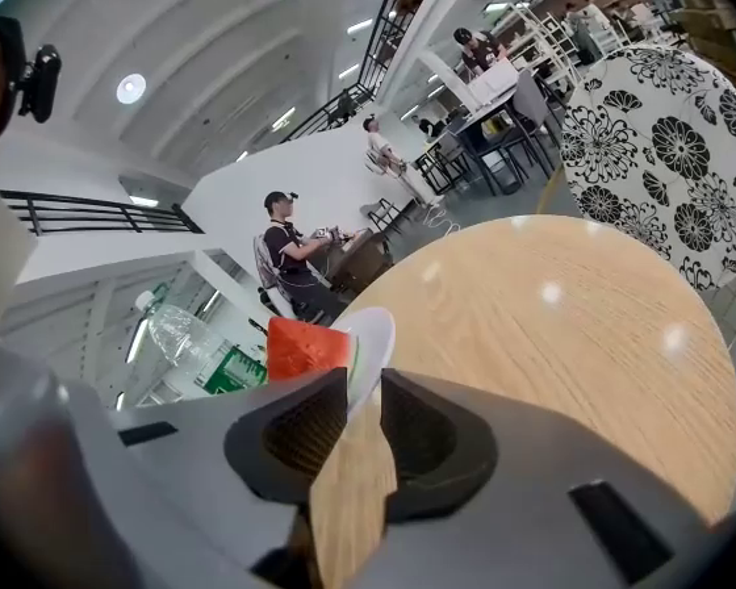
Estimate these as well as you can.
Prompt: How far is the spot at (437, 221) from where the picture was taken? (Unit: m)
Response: About 2.339 meters.

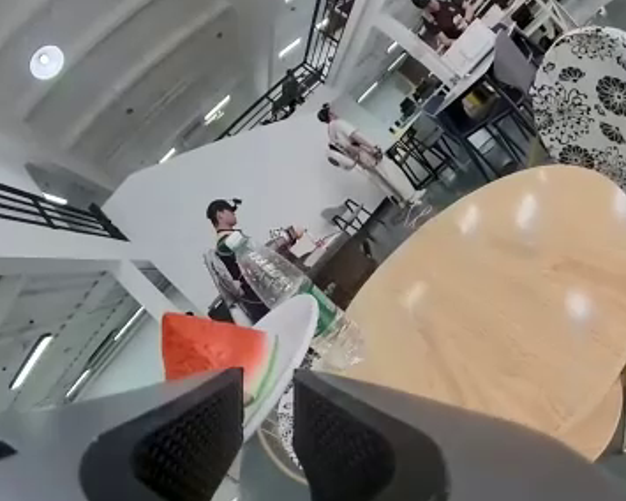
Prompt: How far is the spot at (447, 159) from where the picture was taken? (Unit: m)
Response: About 3.074 meters.

